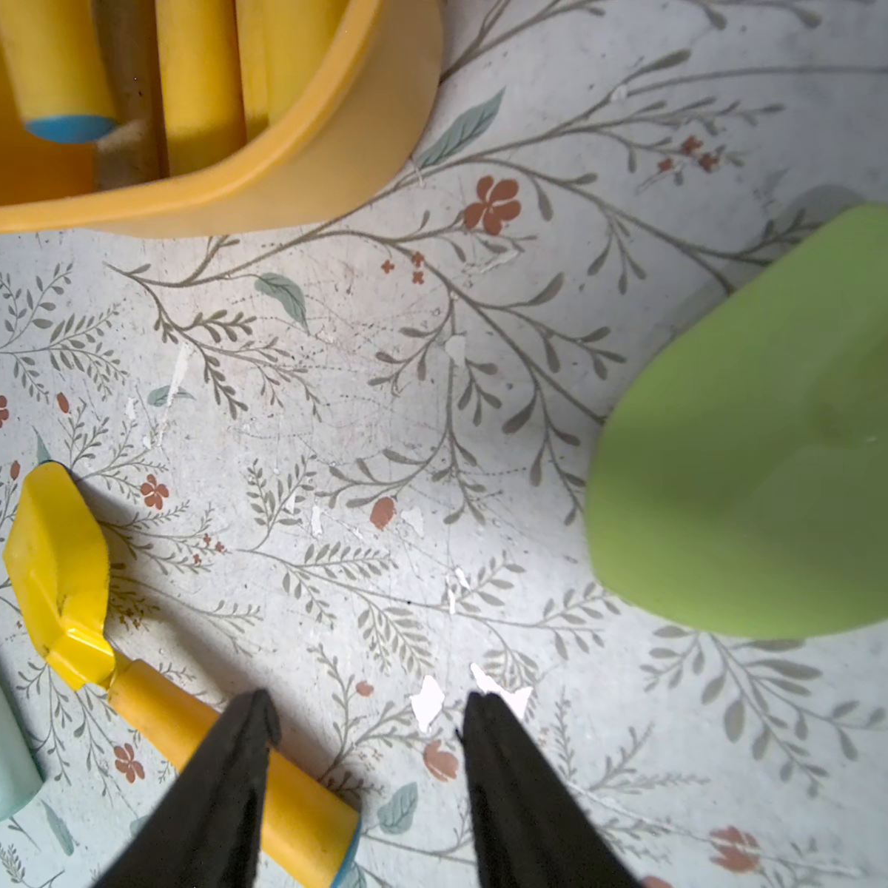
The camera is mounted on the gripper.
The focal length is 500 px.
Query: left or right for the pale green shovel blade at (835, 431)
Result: Should be right.
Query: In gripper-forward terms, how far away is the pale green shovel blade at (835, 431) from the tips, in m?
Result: Roughly 0.042 meters ahead of the tips.
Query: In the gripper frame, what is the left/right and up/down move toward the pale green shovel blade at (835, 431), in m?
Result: Move the gripper 0.107 meters to the right and 0.037 meters up.
